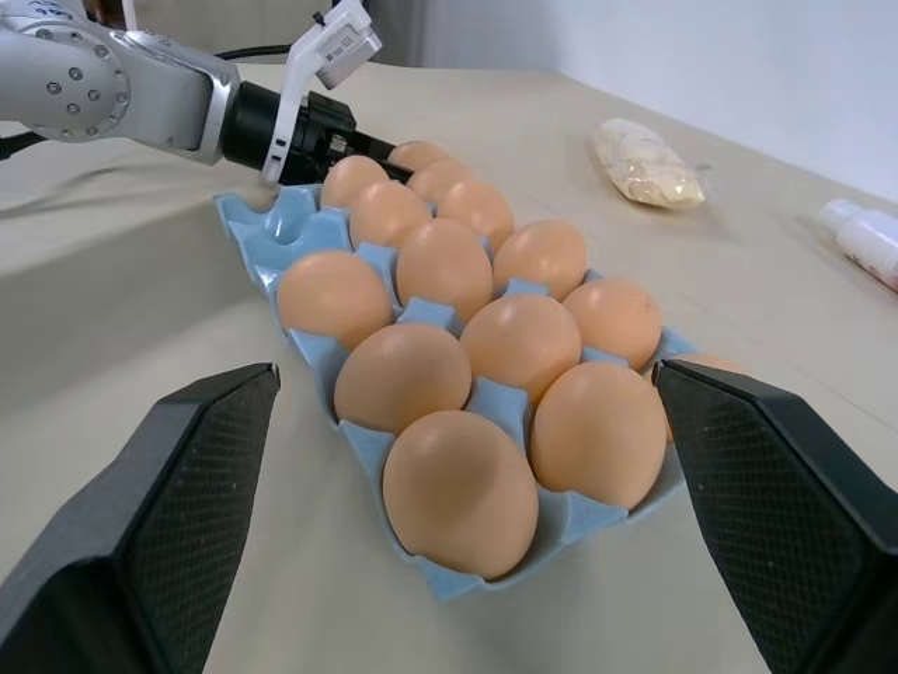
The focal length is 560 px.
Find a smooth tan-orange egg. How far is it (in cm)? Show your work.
Pixel: (331, 295)
Opposite edges: (282, 278), (392, 316)
Span in pixels = sqrt((392 - 282)^2 + (316 - 278)^2) = 116 px
Physical span: about 4.4 cm
Distance = focal length * physical span / span in pixels = 560 * 4.4 / 116 = 21.2 cm
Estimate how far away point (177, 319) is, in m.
0.25
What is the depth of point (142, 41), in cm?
28.8
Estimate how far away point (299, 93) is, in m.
0.32
